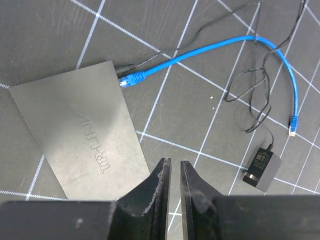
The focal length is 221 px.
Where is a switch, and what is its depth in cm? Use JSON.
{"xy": [78, 124], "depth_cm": 23.3}
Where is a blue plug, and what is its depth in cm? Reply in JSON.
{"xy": [131, 78], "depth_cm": 26.0}
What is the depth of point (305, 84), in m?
0.457
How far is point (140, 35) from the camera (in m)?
0.269
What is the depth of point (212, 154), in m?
0.371
